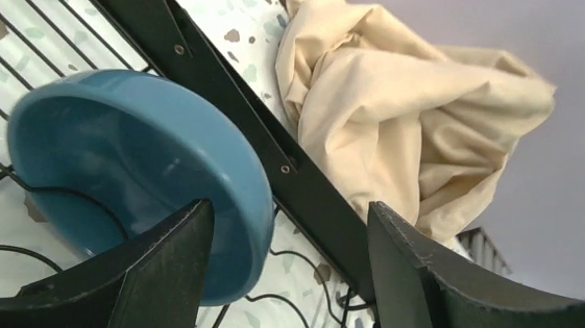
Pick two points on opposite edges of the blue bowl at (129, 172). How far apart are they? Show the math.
Physical span ≈ 10.9 cm
Edges: (8, 119), (273, 229)
Span in pixels = √((273 − 8)² + (229 − 119)²) = 287 px
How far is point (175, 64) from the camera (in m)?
0.24
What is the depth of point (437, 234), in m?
0.33
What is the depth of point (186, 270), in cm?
11.5
